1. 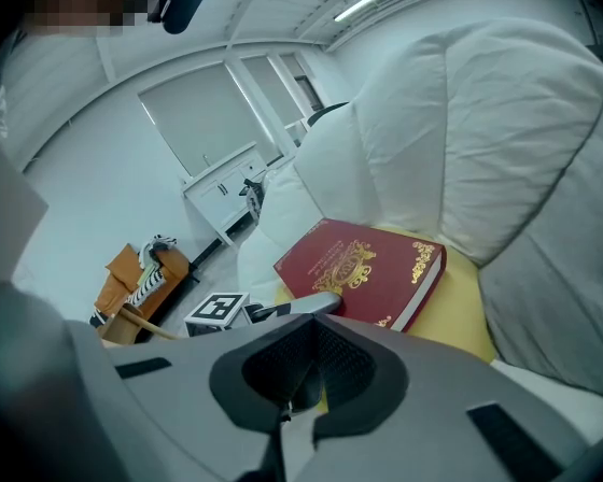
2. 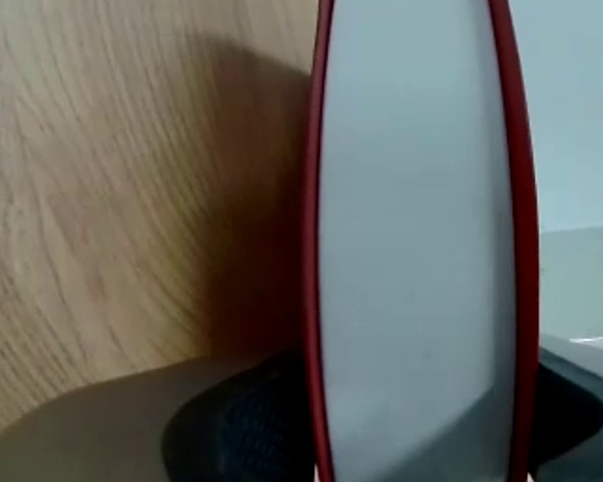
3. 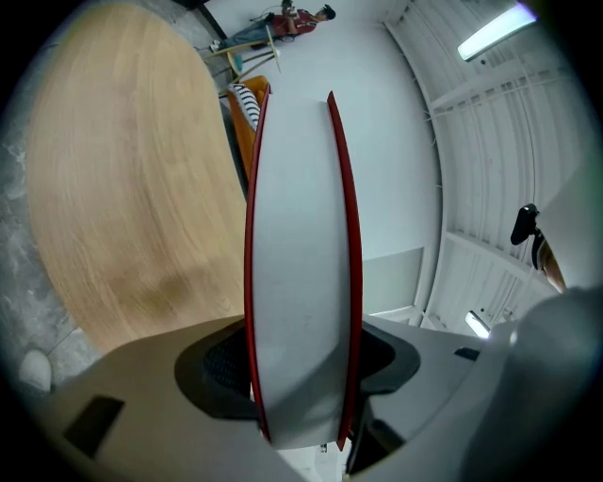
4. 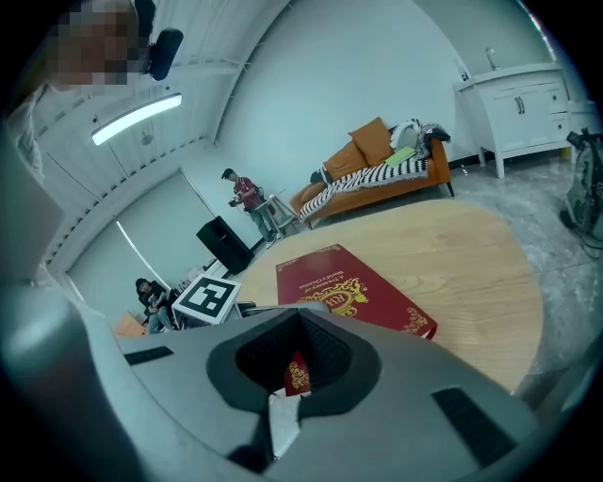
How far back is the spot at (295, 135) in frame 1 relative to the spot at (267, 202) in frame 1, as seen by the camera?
About 234.8cm further away.

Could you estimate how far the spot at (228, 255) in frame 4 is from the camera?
Depth: 257.3cm.

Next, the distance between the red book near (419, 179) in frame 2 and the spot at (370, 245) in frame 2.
Looks like 2.3cm.

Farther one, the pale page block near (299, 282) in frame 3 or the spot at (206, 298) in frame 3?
The spot at (206, 298) in frame 3 is further.

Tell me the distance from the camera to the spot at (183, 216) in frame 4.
Its depth is about 268.1cm.

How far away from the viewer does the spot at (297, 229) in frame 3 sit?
Close to 8.0cm.

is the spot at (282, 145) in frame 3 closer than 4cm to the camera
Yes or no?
no

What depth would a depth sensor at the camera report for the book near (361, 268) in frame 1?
Its depth is about 21.8cm.

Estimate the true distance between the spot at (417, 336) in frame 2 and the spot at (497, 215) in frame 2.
Close to 4.1cm.

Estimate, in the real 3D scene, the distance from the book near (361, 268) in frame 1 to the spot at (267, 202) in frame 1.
The distance is about 37.7cm.

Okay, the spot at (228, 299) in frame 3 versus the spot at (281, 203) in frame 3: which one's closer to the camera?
Pretty sure it's the spot at (281, 203) in frame 3.

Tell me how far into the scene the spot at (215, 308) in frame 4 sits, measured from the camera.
13.7cm from the camera.

